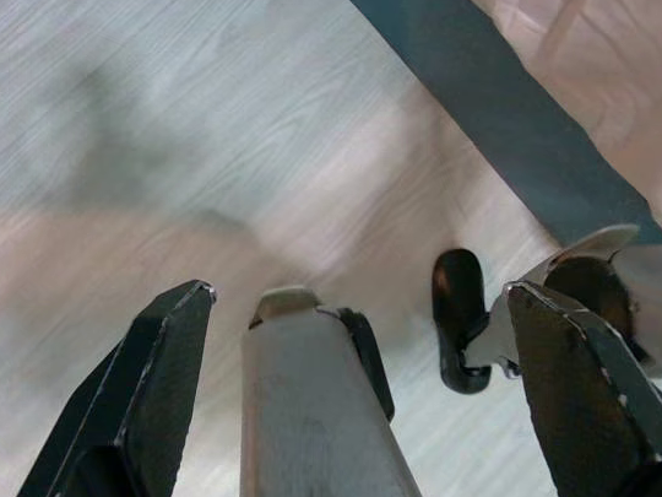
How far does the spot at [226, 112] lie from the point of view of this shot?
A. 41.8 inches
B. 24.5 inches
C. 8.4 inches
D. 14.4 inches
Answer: B
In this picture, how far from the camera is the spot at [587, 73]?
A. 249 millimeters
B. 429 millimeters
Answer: B
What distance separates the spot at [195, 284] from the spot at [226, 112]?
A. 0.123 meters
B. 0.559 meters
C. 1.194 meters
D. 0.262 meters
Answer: B
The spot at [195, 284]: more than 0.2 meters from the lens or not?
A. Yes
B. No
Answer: B
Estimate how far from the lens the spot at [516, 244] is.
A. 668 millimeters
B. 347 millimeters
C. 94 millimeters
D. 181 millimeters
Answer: A
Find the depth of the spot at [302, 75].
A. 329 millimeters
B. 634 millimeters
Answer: B
